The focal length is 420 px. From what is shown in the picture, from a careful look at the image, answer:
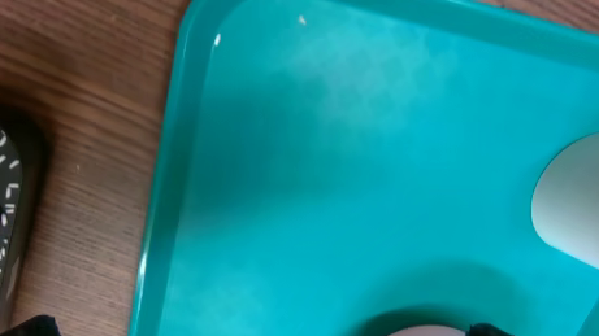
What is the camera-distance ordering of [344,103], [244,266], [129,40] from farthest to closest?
[244,266], [344,103], [129,40]

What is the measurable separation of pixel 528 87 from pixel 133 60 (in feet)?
0.677

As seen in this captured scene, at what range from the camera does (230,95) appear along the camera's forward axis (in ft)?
0.711

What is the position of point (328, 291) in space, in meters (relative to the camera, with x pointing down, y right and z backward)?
(0.076, 0.017, -0.259)

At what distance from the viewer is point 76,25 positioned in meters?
0.198

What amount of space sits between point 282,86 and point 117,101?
8.5 cm

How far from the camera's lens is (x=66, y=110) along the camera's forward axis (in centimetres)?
20.9

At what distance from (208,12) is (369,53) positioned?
3.24 inches

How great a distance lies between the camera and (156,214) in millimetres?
217

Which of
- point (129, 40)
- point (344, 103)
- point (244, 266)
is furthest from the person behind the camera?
point (244, 266)

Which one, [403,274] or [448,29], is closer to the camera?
[448,29]

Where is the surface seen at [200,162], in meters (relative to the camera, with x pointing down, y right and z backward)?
(-0.003, -0.054, -0.225)

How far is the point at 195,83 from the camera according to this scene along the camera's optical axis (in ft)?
0.680

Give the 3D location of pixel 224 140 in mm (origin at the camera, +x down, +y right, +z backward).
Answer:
(-14, -40, -223)

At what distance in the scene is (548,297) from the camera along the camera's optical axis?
0.918ft

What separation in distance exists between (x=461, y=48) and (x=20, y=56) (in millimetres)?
222

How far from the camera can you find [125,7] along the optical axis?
0.654ft

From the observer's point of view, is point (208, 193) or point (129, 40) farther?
point (208, 193)

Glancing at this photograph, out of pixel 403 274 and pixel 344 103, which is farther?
pixel 403 274

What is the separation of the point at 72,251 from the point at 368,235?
0.567 ft

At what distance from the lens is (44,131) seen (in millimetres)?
210

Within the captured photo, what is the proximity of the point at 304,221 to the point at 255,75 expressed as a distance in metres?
0.086

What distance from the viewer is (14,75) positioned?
0.201 meters
